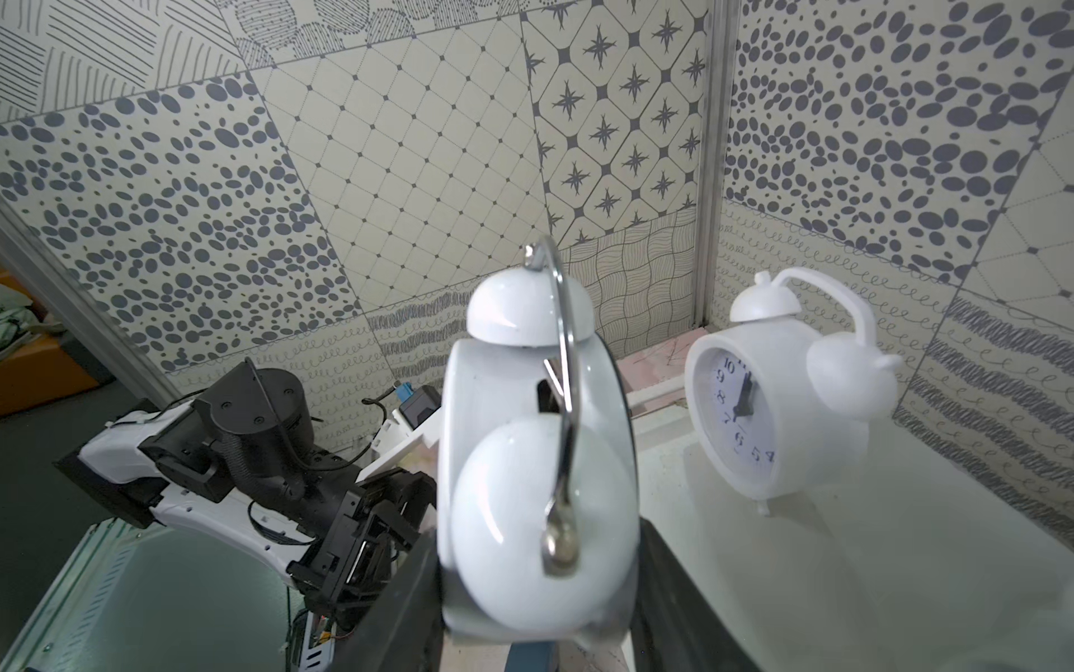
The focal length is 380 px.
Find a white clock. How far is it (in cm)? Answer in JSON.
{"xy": [788, 390], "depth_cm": 16.8}
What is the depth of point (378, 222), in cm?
58.2
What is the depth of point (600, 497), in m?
0.07
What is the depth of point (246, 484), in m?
0.29
